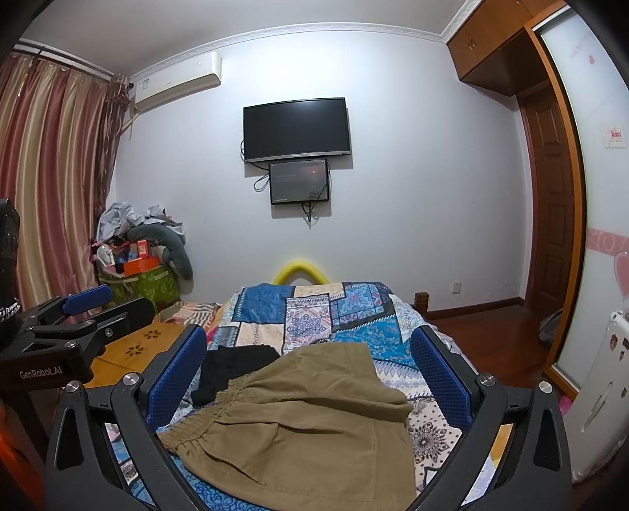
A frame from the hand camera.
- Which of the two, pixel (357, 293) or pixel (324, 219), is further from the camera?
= pixel (324, 219)
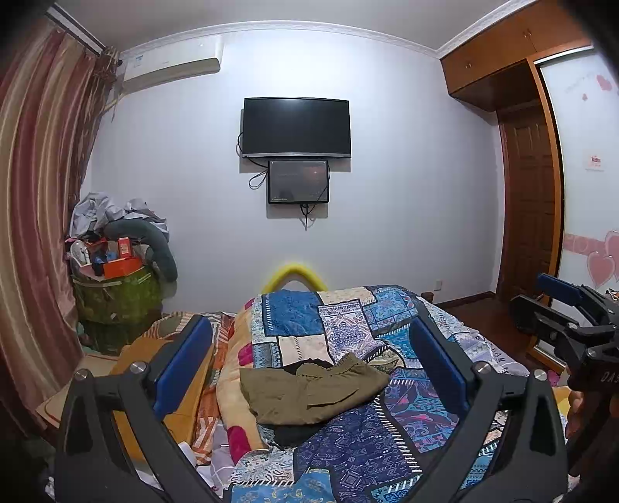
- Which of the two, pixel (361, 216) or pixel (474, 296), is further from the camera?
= pixel (474, 296)
